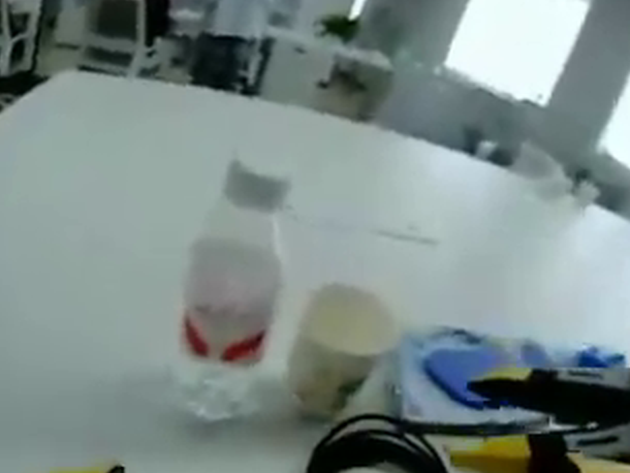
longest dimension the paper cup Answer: 9.2 cm.
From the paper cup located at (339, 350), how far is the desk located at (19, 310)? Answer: 25.9 cm.
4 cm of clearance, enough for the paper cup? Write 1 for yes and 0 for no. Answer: 0
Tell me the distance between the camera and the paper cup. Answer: 26.4 cm.
